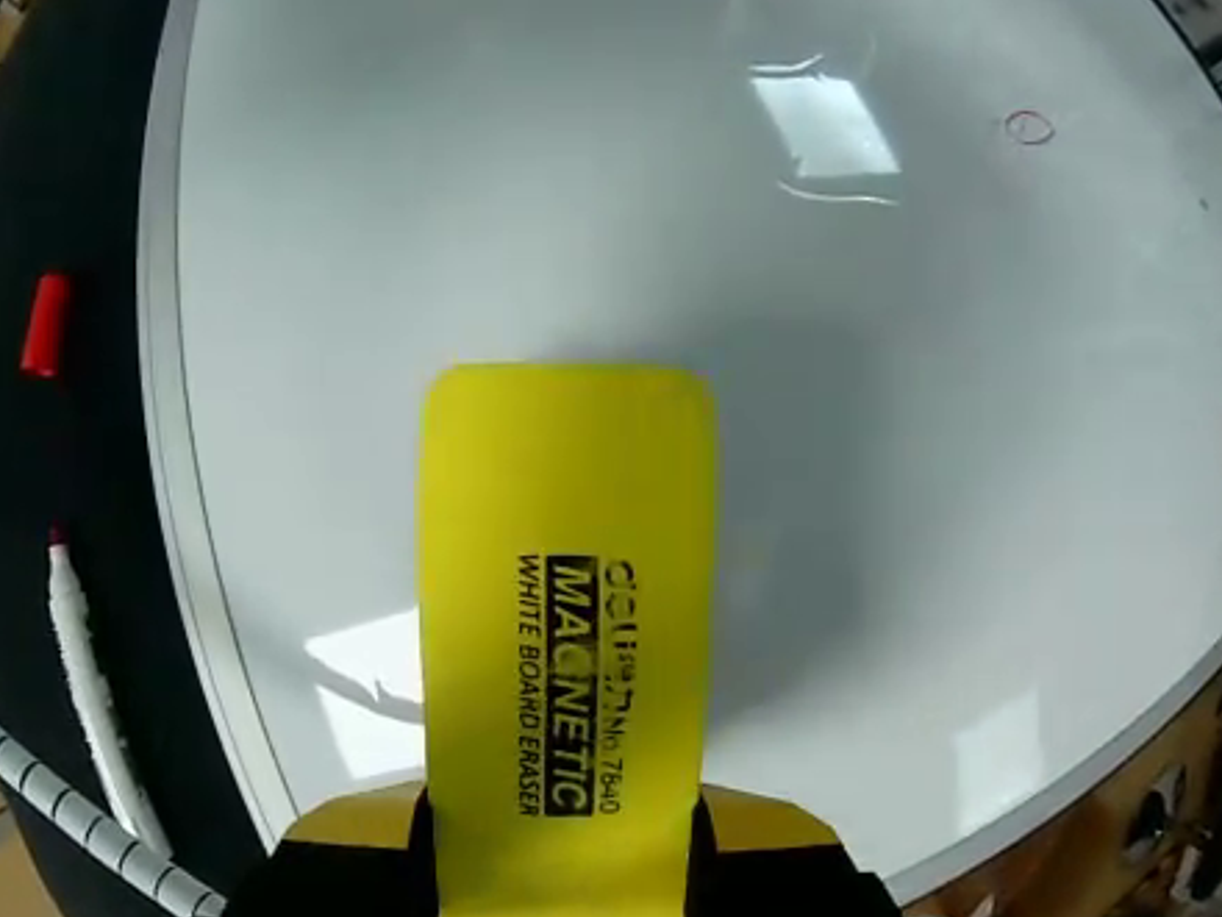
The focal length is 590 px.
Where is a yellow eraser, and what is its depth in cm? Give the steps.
Location: (567, 476)
Opposite edges: (423, 655), (706, 655)
Size in the image = 706 - 423 = 283 px
Real size ≈ 4.3 cm
Distance = focal length · real size / size in the image = 590 · 4.3 / 283 = 9.0 cm
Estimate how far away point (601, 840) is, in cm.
8.6
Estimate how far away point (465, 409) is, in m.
0.085
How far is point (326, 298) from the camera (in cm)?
14.5
